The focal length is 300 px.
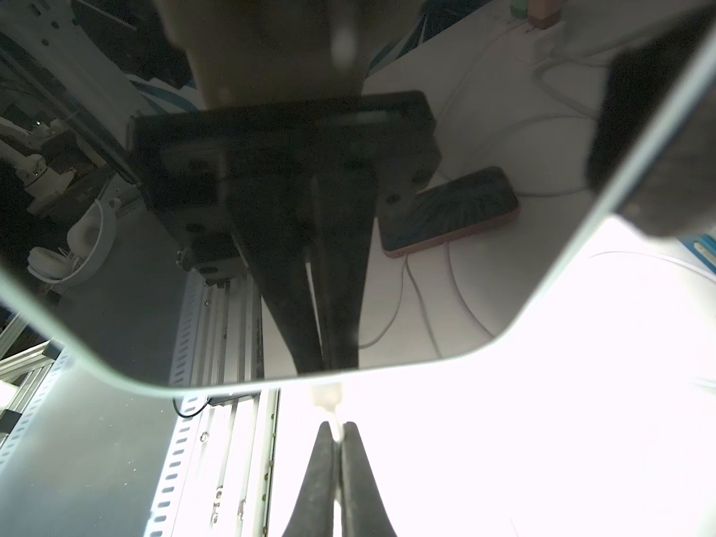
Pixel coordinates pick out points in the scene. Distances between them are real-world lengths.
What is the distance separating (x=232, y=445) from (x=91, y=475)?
217 mm

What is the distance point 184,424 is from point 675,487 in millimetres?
427

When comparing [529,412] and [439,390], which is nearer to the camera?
[529,412]

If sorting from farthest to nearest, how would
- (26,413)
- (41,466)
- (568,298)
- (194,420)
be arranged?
(26,413)
(41,466)
(194,420)
(568,298)

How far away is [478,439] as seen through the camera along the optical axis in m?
0.240

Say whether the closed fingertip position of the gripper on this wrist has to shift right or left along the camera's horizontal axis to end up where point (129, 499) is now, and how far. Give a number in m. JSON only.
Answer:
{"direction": "left", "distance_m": 0.245}

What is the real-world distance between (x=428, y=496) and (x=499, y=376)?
103mm

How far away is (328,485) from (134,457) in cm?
41.8

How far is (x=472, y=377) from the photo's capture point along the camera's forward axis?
268mm

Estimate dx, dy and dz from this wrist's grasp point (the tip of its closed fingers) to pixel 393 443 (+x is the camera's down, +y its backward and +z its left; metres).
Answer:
(0.088, -0.164, -0.035)

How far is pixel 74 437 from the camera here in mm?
405

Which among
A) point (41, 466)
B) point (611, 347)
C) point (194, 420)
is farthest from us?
point (41, 466)

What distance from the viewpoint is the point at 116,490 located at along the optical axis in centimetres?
32.8

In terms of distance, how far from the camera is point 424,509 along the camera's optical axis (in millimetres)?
227

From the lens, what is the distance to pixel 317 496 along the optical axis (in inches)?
2.58

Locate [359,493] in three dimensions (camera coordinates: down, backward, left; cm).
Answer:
(4.6, -6.7, 0.0)

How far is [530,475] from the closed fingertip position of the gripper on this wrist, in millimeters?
192

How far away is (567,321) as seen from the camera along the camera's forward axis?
268 millimetres

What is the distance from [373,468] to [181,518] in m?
0.200

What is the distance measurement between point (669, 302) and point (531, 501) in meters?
0.177

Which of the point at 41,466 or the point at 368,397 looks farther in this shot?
the point at 41,466

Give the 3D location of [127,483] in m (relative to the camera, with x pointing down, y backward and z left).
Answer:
(0.230, -0.329, 0.265)

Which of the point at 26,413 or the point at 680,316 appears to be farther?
the point at 26,413

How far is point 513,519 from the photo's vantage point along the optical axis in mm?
208

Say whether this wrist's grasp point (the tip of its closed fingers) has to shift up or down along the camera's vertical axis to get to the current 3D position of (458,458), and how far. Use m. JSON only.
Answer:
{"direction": "down", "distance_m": 0.086}

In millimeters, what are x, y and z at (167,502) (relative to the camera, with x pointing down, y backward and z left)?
(225, -300, 198)

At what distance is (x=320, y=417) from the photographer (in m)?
0.298
